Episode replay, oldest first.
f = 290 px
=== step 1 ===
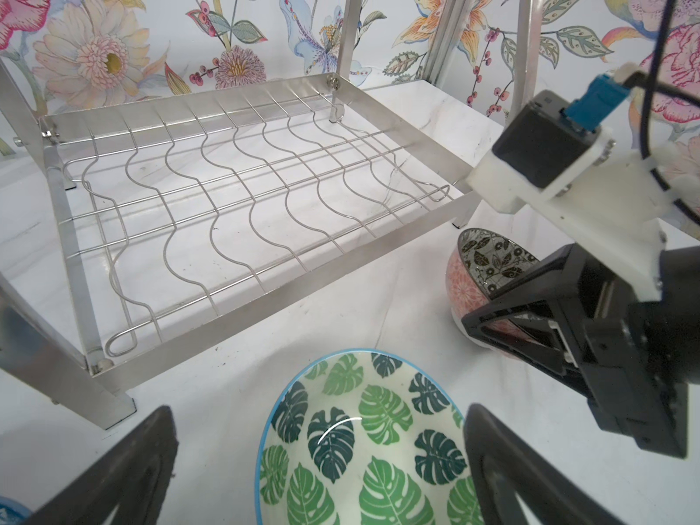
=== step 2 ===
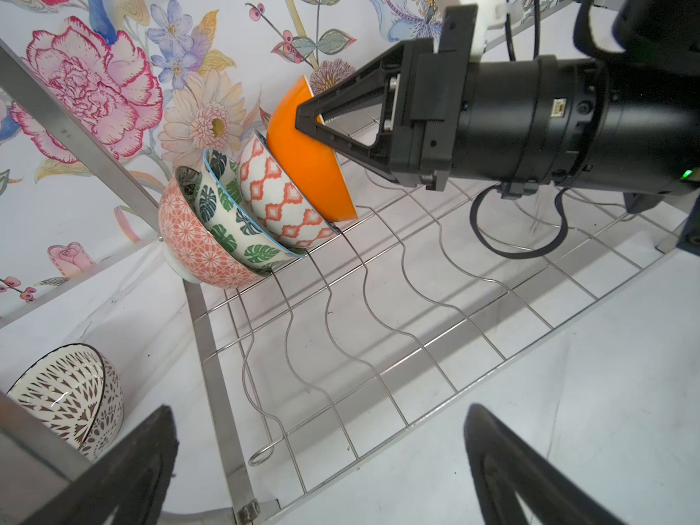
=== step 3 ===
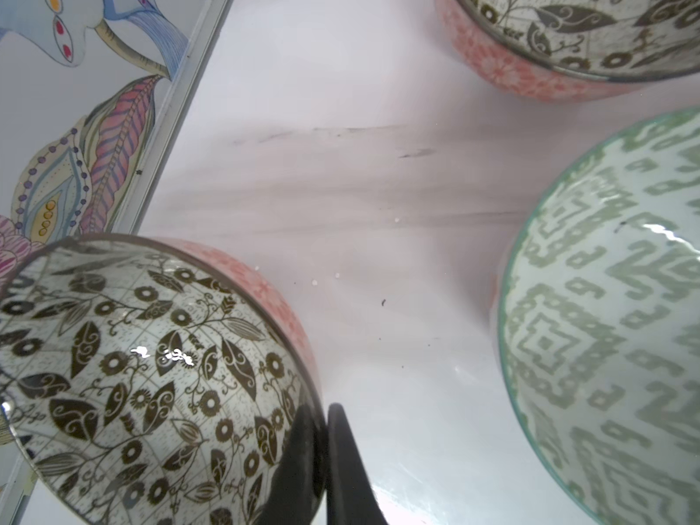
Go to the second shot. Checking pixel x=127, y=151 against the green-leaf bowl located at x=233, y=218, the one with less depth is the green-leaf bowl located at x=233, y=218.
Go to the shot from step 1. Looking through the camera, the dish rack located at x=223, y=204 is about 0.319 meters away.
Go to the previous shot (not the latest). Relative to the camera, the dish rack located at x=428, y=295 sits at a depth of 0.285 meters.
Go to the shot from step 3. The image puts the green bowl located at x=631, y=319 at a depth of 0.136 meters.
